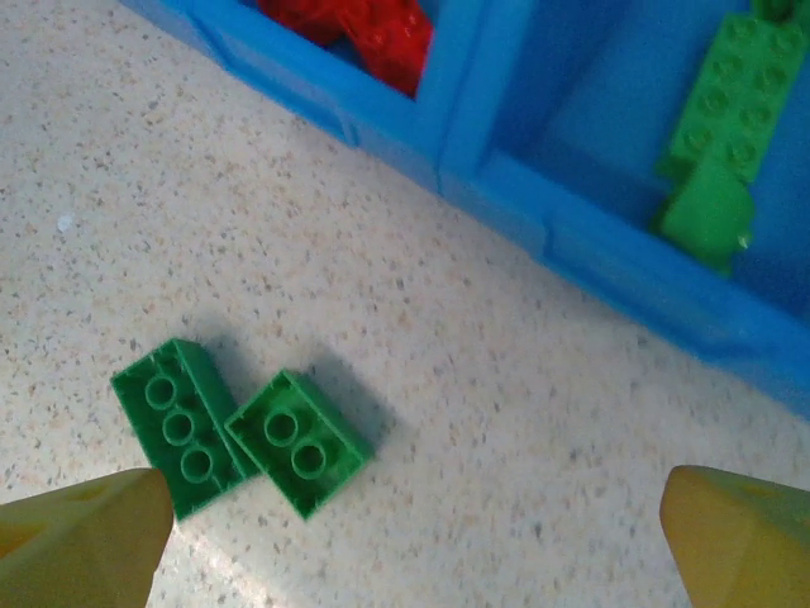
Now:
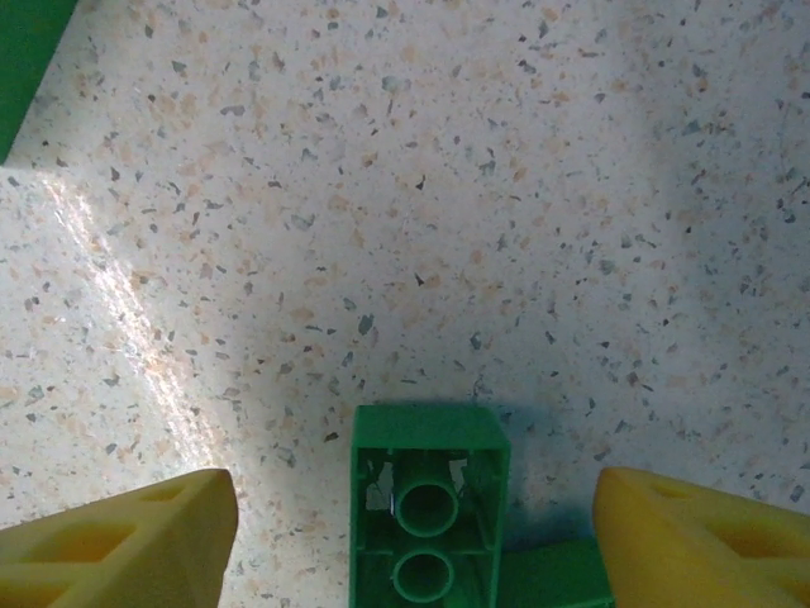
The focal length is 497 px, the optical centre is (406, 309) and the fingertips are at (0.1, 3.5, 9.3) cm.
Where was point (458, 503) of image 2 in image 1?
[176, 385]
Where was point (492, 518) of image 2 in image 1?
[197, 391]
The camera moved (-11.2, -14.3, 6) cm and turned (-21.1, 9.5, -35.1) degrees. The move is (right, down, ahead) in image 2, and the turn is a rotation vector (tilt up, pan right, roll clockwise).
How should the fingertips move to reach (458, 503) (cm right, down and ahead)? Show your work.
In image 1: (176, 385)
Lens distortion: small
Without the rotation = (176, 385) rotated by (21.1, -9.5, 35.1) degrees = (108, 7)
Shift in y = 7 - 503 = -496 px
Pixels from centre = 7 - 309 = -302 px
Depth = (focal length · move down - pixels from centre · move ahead) / shift = (497 · (-14.3) - (-302) · 6) / (-496) = (-7107.1 - (-1812)) / (-496) = -5295.1 / (-496) = 10.7 cm
Right of the camera = (x - centre x) · depth / focal length = (458 - 406) · 10.7 / 497 = 1.1 cm
Down from the camera = (y - centre y) · depth / focal length = (503 - 309) · 10.7 / 497 = 4.2 cm
Offset = (right, down, depth) - fingertips = (1.1, 4.2, 10.7) - (0.1, 3.5, 9.3) = (1.0, 0.7, 1.4) cm
Would closing now pinch that exact spot? maybe
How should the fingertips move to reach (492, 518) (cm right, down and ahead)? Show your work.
In image 1: (197, 391)
Lens distortion: small
Without the rotation = (197, 391) rotated by (21.1, -9.5, 35.1) degrees = (129, 30)
Shift in y = 30 - 518 = -488 px
Pixels from centre = 30 - 309 = -279 px
Depth = (focal length · move down - pixels from centre · move ahead) / shift = (497 · (-14.3) - (-279) · 6) / (-488) = (-7107.1 - (-1674)) / (-488) = -5433.1 / (-488) = 11.1 cm
Right of the camera = (x - centre x) · depth / focal length = (492 - 406) · 11.1 / 497 = 1.9 cm
Down from the camera = (y - centre y) · depth / focal length = (518 - 309) · 11.1 / 497 = 4.7 cm
Offset = (right, down, depth) - fingertips = (1.9, 4.7, 11.1) - (0.1, 3.5, 9.3) = (1.8, 1.2, 1.8) cm
Would closing now pinch that exact spot? no
